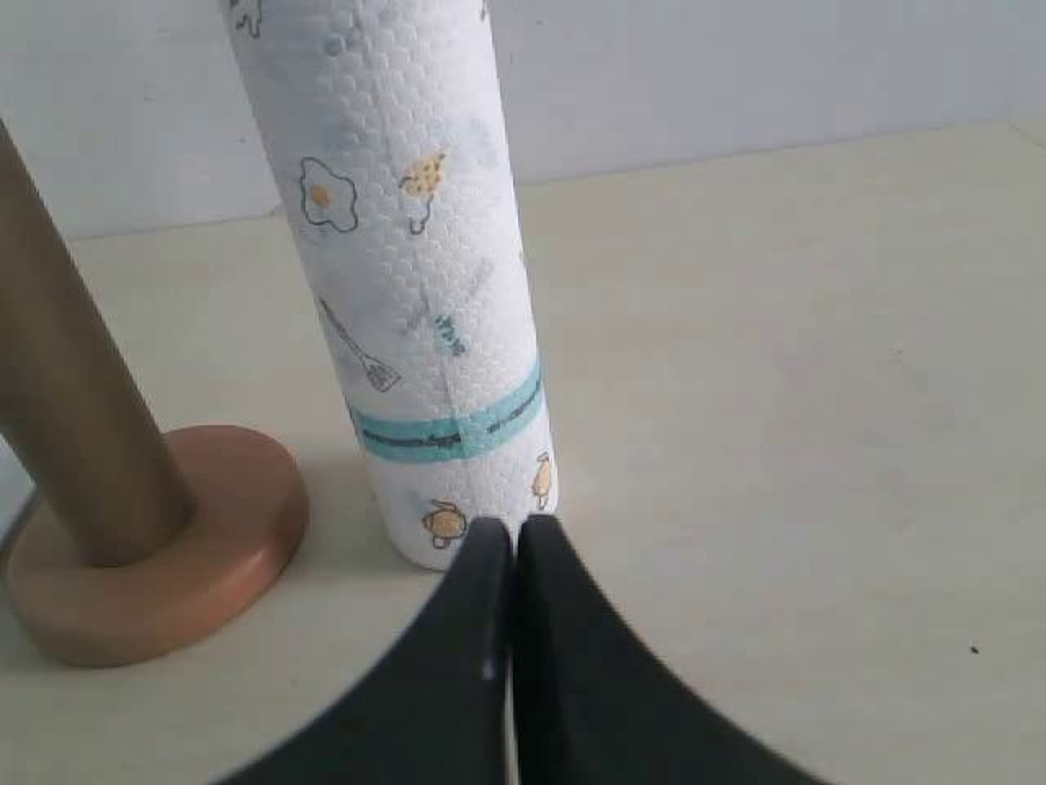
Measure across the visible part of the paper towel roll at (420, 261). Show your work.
Real size ≈ 7.5 cm
Opposite edges: (312, 289), (518, 237)
Size in pixels = √((518 − 312)² + (289 − 237)²) = 212 px
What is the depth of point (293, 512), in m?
0.37
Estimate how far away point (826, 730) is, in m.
0.27
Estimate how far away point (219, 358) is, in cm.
52.3
